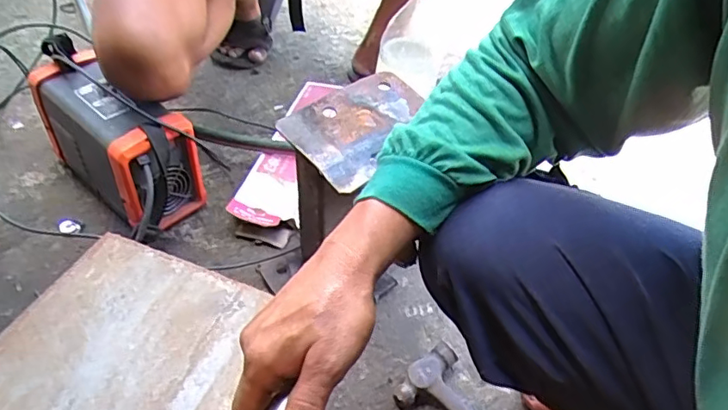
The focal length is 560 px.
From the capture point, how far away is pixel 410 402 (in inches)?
25.46

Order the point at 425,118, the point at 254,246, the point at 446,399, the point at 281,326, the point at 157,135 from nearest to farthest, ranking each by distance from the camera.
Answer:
the point at 281,326 < the point at 425,118 < the point at 446,399 < the point at 157,135 < the point at 254,246

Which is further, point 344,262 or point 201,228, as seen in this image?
point 201,228

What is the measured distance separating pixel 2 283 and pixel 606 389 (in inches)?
30.31

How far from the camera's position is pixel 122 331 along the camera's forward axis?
56.1 centimetres

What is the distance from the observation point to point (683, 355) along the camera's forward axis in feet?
1.220

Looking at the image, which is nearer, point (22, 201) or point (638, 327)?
point (638, 327)

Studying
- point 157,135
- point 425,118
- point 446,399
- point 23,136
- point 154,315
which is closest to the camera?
point 425,118

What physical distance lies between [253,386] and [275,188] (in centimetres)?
53.3

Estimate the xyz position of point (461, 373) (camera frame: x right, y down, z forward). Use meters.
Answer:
(0.121, 0.208, 0.690)

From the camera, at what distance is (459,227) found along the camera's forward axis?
0.390 meters

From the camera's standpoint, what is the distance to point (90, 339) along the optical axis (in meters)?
0.553

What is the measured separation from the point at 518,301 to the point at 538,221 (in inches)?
2.23

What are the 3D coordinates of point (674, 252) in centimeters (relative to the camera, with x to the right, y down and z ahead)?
(22.1, 3.4, 39.2)

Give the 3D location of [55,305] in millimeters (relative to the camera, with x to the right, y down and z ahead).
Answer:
(-318, 103, 583)

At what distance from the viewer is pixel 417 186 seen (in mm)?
384

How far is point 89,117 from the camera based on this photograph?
769mm

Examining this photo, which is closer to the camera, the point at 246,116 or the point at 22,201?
the point at 22,201

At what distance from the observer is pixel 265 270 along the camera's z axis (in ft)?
2.518

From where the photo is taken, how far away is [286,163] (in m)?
0.905

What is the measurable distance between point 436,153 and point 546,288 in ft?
0.383

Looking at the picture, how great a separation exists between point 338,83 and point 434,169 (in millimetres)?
826

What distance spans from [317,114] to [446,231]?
294 mm
